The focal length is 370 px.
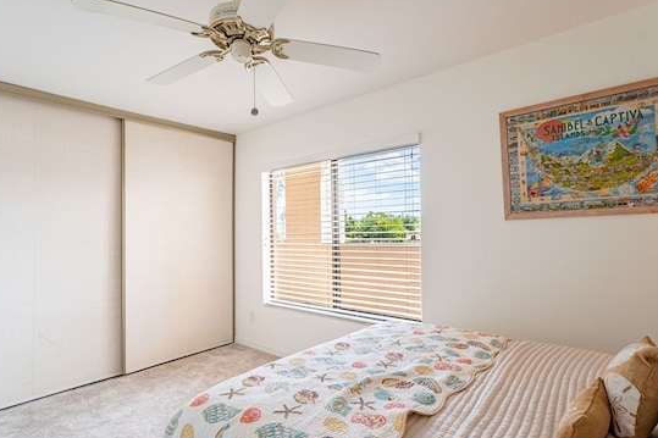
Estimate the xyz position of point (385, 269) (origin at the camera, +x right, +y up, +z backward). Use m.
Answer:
(0.47, -0.42, -3.14)

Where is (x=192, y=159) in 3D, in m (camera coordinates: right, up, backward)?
(-1.45, 0.63, -3.90)

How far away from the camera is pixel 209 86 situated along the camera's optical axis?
2841 mm

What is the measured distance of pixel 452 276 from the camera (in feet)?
8.75

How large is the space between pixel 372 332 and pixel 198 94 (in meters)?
2.30

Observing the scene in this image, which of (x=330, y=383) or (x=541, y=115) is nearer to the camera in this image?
(x=330, y=383)

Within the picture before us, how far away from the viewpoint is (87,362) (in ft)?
10.1

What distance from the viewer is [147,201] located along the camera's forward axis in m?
3.51

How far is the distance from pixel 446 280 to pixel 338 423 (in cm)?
177

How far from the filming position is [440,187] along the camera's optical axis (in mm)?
2734

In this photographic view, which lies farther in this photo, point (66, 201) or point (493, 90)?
point (66, 201)

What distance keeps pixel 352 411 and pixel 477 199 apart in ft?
5.94

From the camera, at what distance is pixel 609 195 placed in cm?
210

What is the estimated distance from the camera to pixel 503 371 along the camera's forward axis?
1614 mm

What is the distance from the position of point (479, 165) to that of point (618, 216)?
0.81m

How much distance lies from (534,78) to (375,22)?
1070 millimetres

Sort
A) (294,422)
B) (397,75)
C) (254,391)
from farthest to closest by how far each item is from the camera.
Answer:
(397,75) → (254,391) → (294,422)

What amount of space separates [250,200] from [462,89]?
2.44m

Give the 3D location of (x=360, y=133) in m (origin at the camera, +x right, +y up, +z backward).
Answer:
(0.27, 0.73, -3.19)

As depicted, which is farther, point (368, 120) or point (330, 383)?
point (368, 120)

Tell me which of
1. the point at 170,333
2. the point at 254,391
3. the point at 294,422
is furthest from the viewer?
the point at 170,333

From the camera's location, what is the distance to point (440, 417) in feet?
3.97

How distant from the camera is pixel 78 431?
229cm
